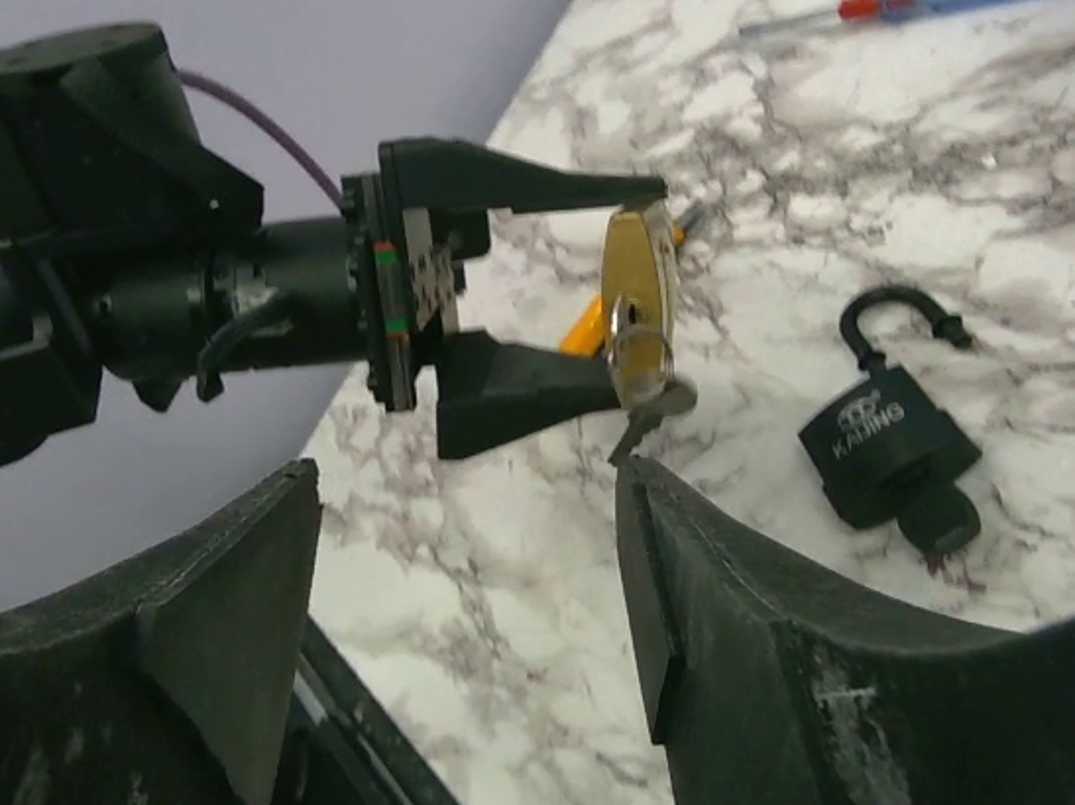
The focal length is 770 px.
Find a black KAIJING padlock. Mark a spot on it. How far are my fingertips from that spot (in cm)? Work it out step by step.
Where the fingertips would meet: pixel (471, 477), depth ≈ 14.9 cm
Black KAIJING padlock: pixel (891, 454), depth ≈ 29.7 cm
Forward = object depth − fingertip depth = 29.7 − 14.9 = 14.8 cm
Right of the fingertips ≈ 15.7 cm
Down from the fingertips ≈ 1.1 cm
Total distance = √(forward² + right² + down²) = √(14.8² + 15.7² + 1.1²) = 21.6 cm
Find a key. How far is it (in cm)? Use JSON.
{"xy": [677, 399], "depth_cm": 22.4}
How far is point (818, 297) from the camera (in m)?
0.39
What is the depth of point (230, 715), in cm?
9.7
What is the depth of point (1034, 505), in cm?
28.1
